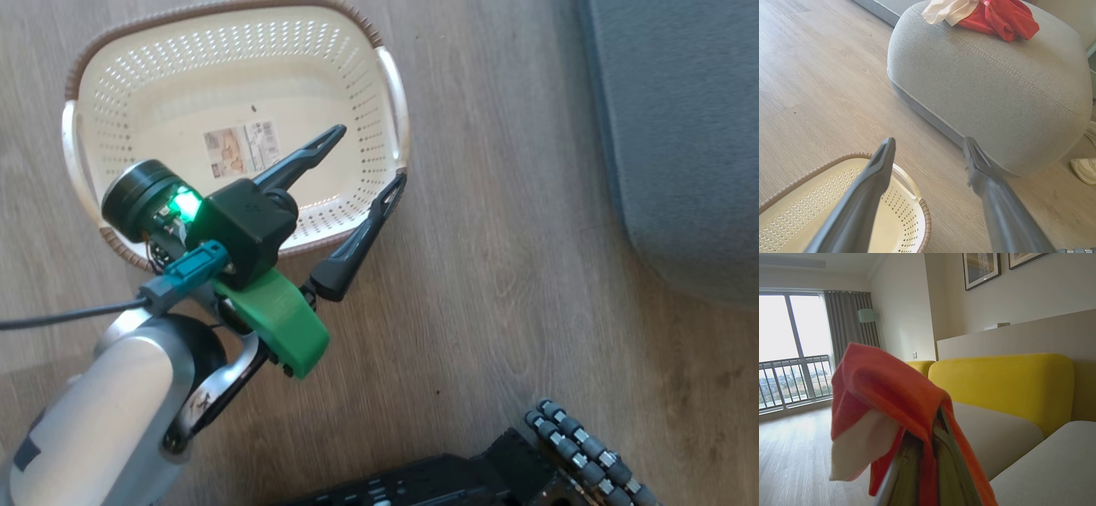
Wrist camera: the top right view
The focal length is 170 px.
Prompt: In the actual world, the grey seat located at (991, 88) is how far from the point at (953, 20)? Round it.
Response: Straight line: 18 cm.

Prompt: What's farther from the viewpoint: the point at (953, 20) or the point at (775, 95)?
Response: Looks like the point at (775, 95).

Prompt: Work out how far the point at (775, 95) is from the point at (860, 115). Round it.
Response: About 27 cm.

